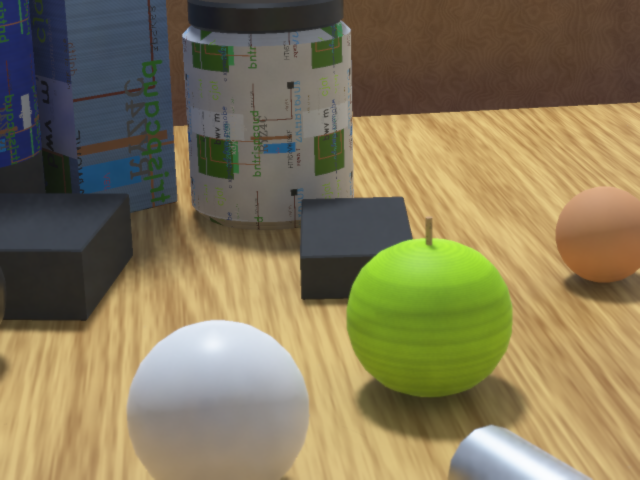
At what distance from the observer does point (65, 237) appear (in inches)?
23.66

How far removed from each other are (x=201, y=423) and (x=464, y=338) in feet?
0.378

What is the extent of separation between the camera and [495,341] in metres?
0.489

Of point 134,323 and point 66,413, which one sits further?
point 134,323

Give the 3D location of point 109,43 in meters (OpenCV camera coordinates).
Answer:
(-0.108, -0.101, 0.717)

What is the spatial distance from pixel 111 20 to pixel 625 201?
28.1 cm

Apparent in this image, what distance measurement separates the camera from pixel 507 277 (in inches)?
24.93

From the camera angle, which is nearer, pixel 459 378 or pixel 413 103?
pixel 459 378

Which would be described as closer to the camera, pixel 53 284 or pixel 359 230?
pixel 53 284

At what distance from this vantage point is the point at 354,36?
1.052m

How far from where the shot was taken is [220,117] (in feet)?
2.284

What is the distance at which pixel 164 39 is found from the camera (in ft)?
2.421

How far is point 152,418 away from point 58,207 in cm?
25.5

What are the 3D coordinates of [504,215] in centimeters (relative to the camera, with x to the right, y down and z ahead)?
(9.6, -1.3, 72.7)

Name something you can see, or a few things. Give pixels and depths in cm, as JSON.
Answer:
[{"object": "box", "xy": [346, 240], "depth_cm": 62.5}]

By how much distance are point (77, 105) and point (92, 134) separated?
0.018m

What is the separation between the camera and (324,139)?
2.308 ft

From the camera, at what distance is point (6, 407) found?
1.674 ft
